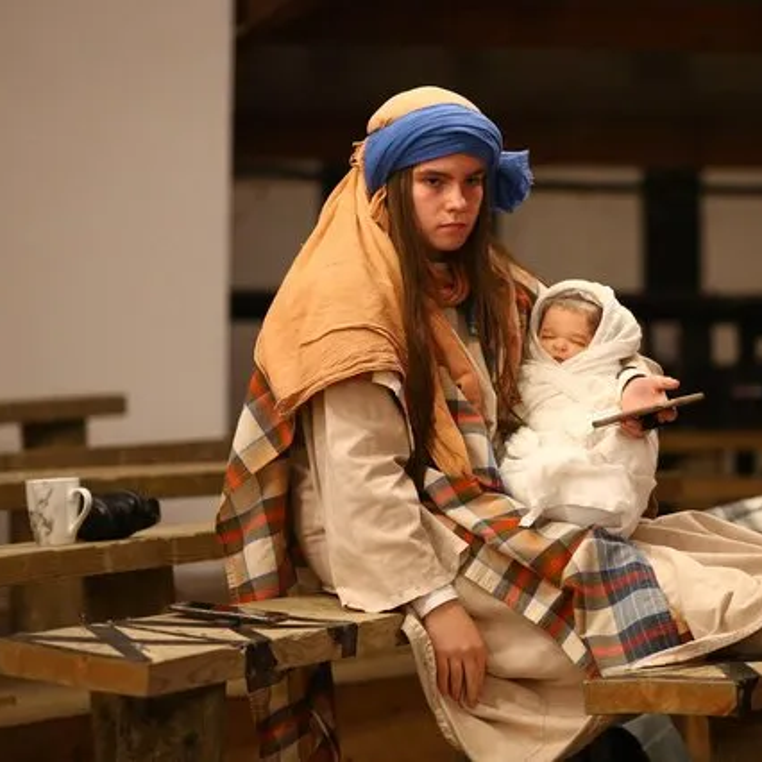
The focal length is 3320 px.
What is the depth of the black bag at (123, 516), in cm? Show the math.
Edges: (80, 522), (161, 517)
True size ≈ 13.5 cm
Size in pixels = √((161 − 80)² + (522 − 517)²) = 81 px
Distance from the camera = focal length × true size / size in pixels = 3320 × 13.5 / 81 = 553.3 cm
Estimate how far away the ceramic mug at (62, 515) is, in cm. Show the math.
Edges: (58, 477), (58, 545)
True size ≈ 11.1 cm
Size in pixels = 545 − 477 = 68 px
Distance from the camera = focal length × true size / size in pixels = 3320 × 11.1 / 68 = 541.9 cm
